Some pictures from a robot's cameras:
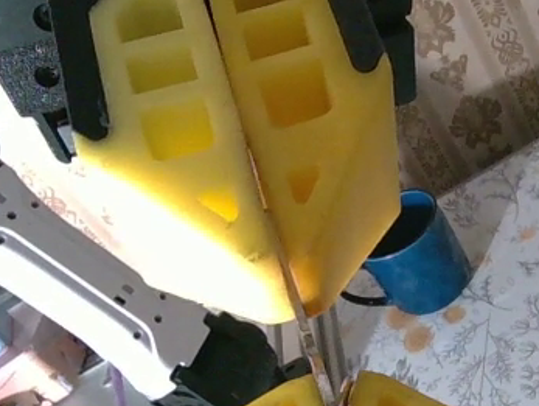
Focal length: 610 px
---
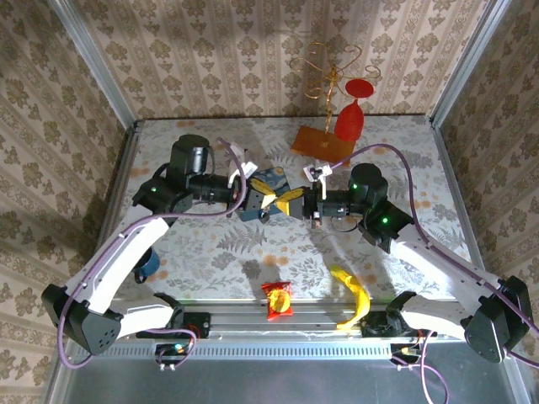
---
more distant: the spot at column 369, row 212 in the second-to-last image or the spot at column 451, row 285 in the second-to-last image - the spot at column 451, row 285 in the second-to-last image
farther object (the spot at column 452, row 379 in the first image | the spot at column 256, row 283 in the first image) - the spot at column 452, row 379 in the first image
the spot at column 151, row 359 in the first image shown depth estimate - 42 cm
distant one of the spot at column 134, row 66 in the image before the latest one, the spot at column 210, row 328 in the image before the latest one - the spot at column 210, row 328 in the image before the latest one
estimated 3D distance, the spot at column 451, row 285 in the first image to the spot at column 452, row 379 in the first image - 9 cm
